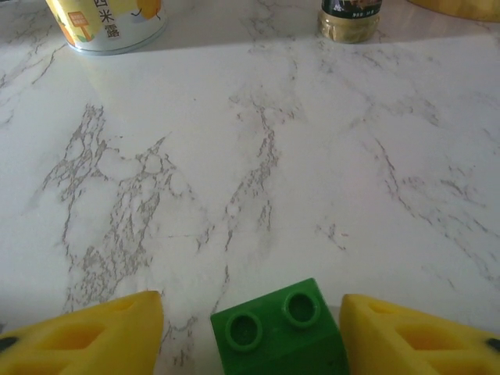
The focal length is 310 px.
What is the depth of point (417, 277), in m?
0.115
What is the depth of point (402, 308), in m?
0.078
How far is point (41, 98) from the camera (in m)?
0.185
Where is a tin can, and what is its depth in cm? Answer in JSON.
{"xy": [106, 23], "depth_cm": 19.3}
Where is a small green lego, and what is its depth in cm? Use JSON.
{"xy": [278, 332], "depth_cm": 7.8}
